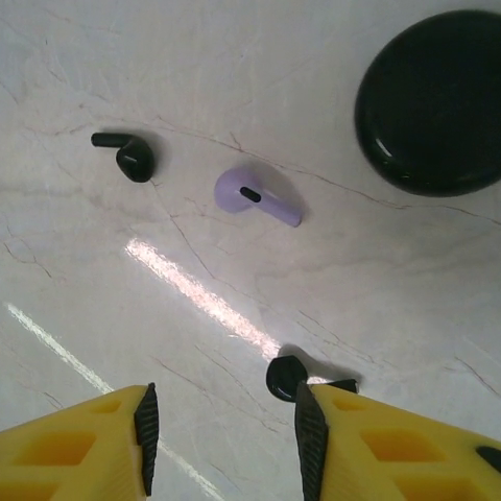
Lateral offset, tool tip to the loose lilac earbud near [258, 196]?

Right by 1 cm

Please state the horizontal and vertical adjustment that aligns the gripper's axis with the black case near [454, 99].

Right by 6 cm and up by 6 cm

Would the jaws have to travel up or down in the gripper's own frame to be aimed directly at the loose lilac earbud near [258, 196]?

Up

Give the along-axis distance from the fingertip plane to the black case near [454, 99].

5 cm

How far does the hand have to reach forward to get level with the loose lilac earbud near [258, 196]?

6 cm

